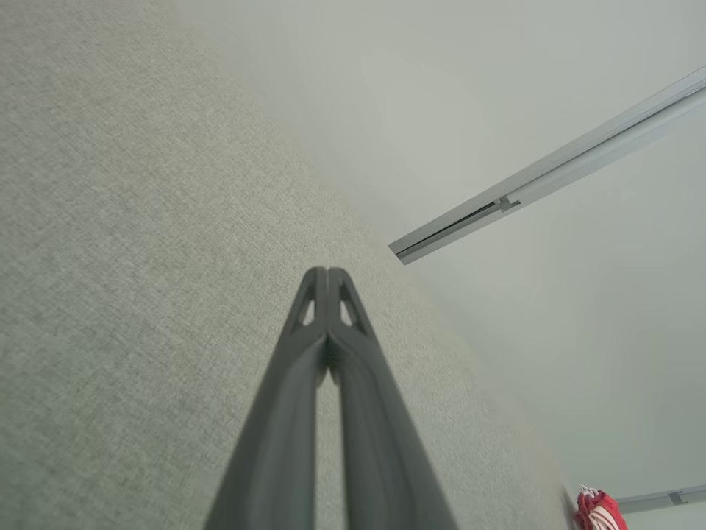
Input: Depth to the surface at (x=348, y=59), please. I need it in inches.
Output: 23.5
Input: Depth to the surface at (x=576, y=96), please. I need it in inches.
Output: 22.8
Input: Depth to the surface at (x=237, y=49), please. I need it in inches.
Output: 24.2
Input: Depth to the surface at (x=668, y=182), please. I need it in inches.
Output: 25.0
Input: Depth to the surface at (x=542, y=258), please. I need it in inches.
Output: 29.5
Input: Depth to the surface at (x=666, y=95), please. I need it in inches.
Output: 22.1
